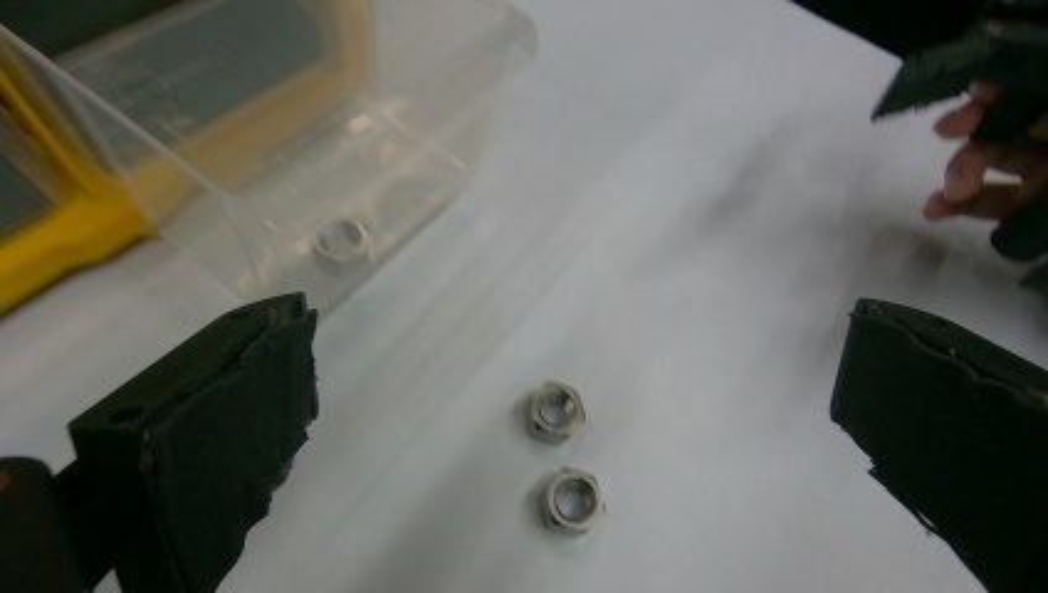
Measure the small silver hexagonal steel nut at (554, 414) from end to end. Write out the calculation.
Real size ≈ 2.2 cm
Edges: (546, 441), (564, 387)
Size in the image = √((564 − 546)² + (441 − 387)²) = 57 px
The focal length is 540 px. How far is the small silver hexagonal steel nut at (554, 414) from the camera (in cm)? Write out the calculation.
Depth = focal length × real size ÷ size in the image = 540 × 2.2 ÷ 57 = 20.8 cm
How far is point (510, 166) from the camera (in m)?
0.282
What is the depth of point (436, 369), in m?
0.219
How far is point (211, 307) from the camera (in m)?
0.216
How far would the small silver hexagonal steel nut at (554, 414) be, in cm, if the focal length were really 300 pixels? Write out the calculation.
Depth = focal length × real size ÷ size in the image = 300 × 2.2 ÷ 57 = 11.6 cm
